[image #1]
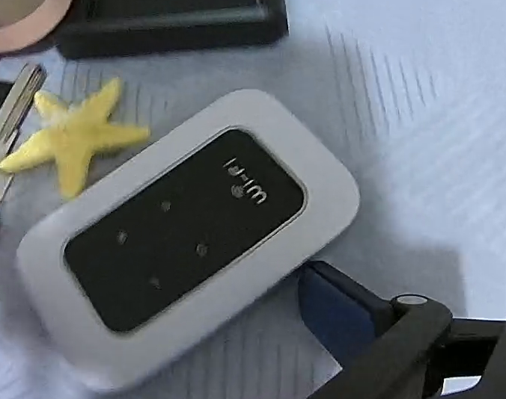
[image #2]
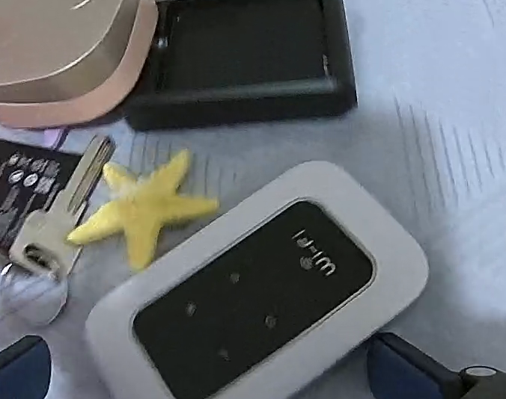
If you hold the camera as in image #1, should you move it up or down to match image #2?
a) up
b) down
a) up
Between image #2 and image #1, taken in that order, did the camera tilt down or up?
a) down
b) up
a) down
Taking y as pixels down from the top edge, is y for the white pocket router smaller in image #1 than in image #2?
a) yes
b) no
a) yes
